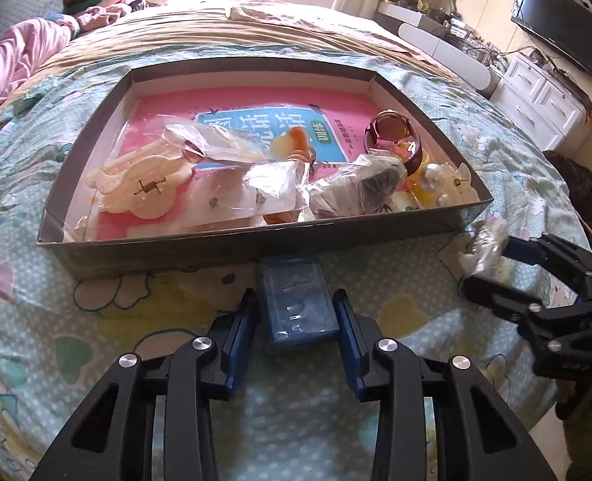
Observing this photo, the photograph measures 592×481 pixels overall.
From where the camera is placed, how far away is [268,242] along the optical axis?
114 mm

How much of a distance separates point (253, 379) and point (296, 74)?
0.30 m

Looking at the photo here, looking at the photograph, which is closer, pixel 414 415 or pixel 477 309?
pixel 414 415

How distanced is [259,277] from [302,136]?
0.345 feet

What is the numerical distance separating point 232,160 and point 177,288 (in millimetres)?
71

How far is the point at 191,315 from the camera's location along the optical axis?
110 mm

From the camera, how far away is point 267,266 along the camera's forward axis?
4.42 inches

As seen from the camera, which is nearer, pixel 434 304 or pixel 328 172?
pixel 434 304

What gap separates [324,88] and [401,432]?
0.33 m

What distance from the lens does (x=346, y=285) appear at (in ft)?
0.45

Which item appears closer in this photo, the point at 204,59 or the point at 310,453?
the point at 310,453

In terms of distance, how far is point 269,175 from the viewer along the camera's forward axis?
5.21 inches

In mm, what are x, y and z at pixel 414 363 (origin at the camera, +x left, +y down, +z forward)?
(-38, 39, 67)

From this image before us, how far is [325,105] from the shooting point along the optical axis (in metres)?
0.24

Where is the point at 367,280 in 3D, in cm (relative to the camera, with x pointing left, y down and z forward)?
(-4.1, 2.3, 14.1)

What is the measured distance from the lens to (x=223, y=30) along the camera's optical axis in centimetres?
42.8

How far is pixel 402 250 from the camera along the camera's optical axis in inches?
6.18

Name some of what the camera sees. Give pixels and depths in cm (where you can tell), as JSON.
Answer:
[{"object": "small blue case", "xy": [296, 299], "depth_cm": 10.4}, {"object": "TV", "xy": [559, 30]}, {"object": "patterned bedsheet", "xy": [70, 324]}, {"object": "brown bangle", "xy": [396, 136]}, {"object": "pink book", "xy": [253, 112], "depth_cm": 20.9}, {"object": "silver spiral bracelet", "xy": [484, 246]}]
